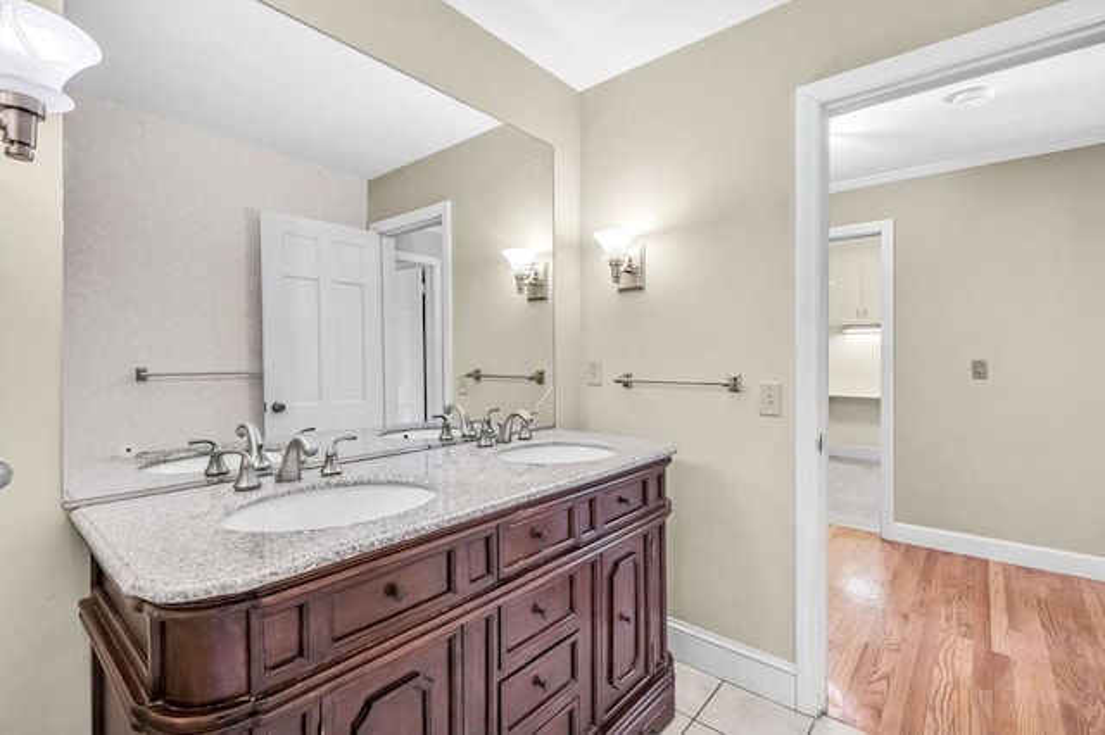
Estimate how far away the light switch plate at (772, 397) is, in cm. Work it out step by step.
Opposite edges: (771, 382), (770, 417)
Actual size ~ 12.4 cm
Size in the image = sqrt((771 - 770)**2 + (417 - 382)**2) = 35 px
Focal length ~ 530 px
Depth = focal length * actual size / size in the image = 530 * 12.4 / 35 = 187.8 cm
